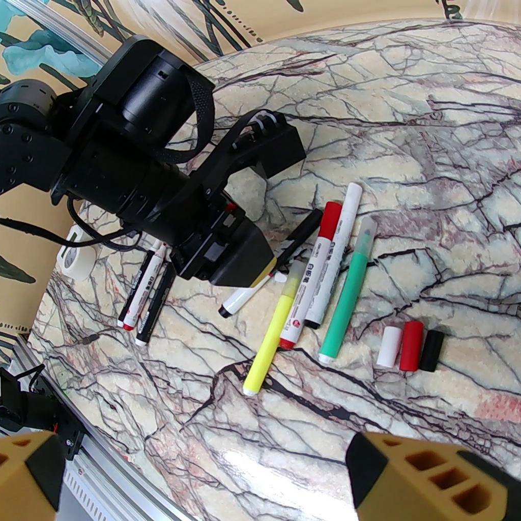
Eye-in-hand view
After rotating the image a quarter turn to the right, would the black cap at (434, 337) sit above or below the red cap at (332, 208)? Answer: Below
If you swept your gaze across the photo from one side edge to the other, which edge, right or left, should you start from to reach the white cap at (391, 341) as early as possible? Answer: Right
